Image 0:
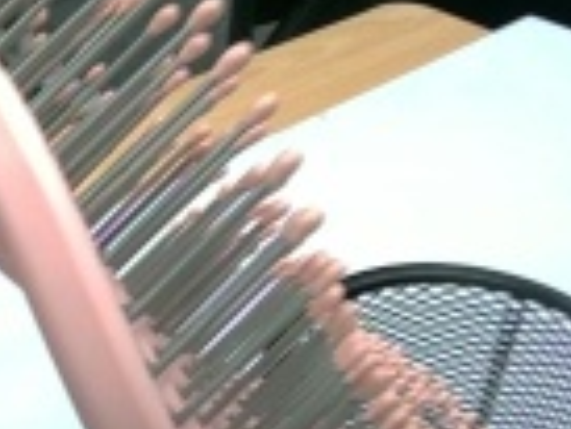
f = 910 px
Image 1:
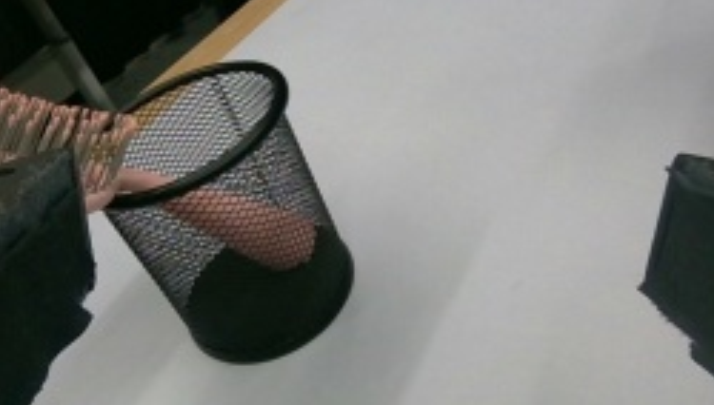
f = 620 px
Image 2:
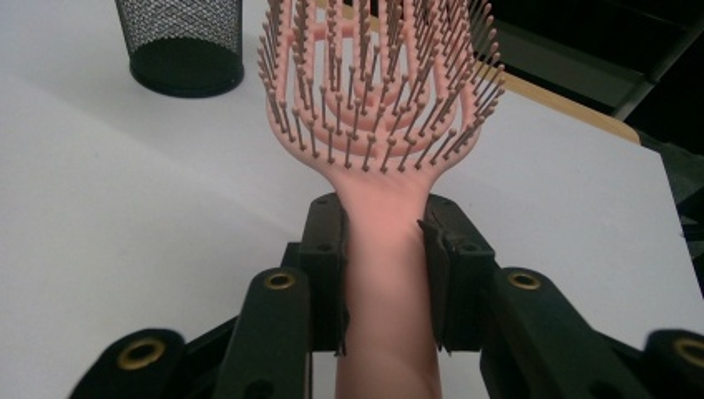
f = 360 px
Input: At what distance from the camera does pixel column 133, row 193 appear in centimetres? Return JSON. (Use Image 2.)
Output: {"answer_cm": 19.4}
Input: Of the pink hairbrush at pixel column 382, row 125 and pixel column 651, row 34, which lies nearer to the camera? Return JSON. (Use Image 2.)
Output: {"answer": "pink hairbrush at pixel column 382, row 125"}
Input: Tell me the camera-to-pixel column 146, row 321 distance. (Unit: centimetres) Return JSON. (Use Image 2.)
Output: {"answer_cm": 15.2}
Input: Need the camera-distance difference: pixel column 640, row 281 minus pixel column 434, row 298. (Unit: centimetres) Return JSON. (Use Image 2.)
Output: {"answer_cm": 14.4}
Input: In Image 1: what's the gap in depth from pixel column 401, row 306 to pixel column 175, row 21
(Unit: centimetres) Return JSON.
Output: {"answer_cm": 222.8}
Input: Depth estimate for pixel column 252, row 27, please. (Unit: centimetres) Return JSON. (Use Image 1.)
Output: {"answer_cm": 62.1}
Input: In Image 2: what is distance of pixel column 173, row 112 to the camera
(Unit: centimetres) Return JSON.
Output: {"answer_cm": 24.7}
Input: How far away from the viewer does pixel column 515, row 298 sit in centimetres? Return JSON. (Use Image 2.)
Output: {"answer_cm": 6.5}
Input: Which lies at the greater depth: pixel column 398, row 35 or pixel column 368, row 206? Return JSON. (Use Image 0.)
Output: {"answer": "pixel column 398, row 35"}
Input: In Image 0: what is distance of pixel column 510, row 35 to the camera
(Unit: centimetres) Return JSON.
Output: {"answer_cm": 57.8}
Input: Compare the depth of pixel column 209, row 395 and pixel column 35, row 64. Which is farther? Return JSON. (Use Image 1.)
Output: {"answer": "pixel column 35, row 64"}
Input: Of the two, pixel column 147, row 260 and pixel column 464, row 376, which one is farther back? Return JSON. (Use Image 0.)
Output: {"answer": "pixel column 464, row 376"}
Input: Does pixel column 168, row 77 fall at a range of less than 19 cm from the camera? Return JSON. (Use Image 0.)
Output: {"answer": true}
